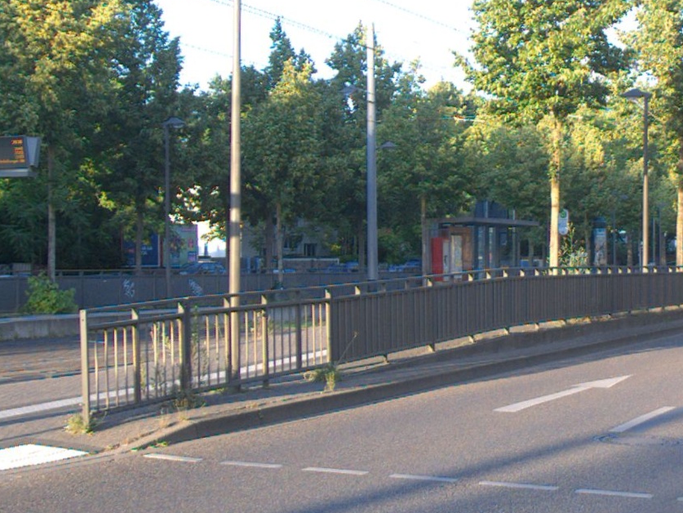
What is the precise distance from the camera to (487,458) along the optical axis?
406 inches

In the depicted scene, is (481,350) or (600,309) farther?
(600,309)

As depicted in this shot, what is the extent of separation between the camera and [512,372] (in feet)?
58.5

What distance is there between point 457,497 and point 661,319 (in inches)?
785

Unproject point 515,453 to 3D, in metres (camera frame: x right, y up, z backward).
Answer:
(1.39, -1.50, -10.49)

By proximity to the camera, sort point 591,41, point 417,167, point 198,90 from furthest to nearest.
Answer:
point 198,90 > point 417,167 > point 591,41

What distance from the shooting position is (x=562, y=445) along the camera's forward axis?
35.6 ft

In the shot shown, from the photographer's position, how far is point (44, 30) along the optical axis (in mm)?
28770

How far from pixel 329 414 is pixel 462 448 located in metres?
2.51

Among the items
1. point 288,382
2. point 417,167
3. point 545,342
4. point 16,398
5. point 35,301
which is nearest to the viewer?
point 16,398

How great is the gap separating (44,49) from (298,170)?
9379mm

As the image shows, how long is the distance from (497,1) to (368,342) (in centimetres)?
942

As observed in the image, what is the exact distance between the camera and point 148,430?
36.7 feet

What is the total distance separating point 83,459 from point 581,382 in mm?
7866

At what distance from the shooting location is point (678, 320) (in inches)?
1147

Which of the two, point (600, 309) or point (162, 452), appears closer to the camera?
point (162, 452)

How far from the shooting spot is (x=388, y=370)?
1569cm

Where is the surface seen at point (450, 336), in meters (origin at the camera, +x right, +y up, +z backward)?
(1.48, -1.02, -17.76)

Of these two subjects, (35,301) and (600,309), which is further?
(35,301)

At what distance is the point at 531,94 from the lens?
2334 cm

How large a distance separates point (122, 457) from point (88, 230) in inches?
2733

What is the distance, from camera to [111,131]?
51.8m

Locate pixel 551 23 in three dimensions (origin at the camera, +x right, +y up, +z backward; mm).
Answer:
(3718, 3945, -23122)
